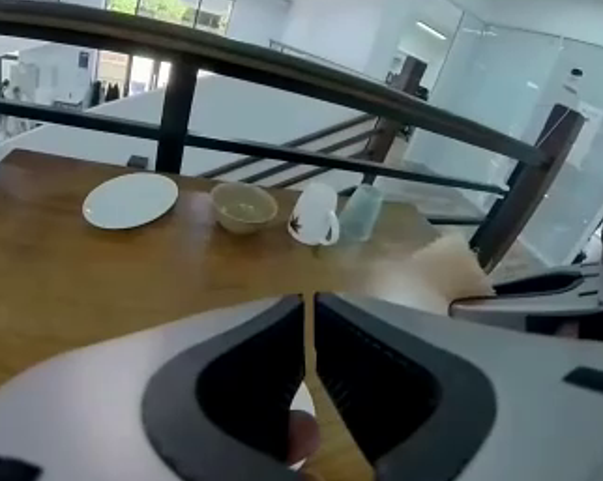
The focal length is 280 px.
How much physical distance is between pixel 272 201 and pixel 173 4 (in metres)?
5.60

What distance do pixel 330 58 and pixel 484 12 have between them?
2467 millimetres

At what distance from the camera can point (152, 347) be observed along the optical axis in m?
0.08

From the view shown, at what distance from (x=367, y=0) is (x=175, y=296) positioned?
3.81m

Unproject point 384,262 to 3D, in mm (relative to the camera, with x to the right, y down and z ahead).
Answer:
(162, 47, 554)

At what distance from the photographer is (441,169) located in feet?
12.27

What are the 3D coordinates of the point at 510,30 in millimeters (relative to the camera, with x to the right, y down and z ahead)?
(3051, -2776, 2715)

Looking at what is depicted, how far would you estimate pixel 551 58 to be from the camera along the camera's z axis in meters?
2.36

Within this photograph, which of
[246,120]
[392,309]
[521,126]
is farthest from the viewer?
[521,126]

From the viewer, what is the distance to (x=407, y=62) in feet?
6.53

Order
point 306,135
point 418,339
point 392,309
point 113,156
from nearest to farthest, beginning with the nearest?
1. point 418,339
2. point 392,309
3. point 113,156
4. point 306,135

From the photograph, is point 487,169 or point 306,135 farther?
point 487,169

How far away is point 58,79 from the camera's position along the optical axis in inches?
128.09

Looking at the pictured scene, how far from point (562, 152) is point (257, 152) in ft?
5.08

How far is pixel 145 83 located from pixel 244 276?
5295 millimetres

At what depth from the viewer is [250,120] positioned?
1908 mm

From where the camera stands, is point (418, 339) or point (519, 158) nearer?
point (418, 339)

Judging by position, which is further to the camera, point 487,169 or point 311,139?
point 487,169

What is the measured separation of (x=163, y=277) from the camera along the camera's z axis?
36.3cm

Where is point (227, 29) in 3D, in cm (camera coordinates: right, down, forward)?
(-143.9, -389.0, 421.2)

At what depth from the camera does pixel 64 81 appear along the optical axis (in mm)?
3329

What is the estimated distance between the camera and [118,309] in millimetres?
307

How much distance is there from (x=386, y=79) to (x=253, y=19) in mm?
3223
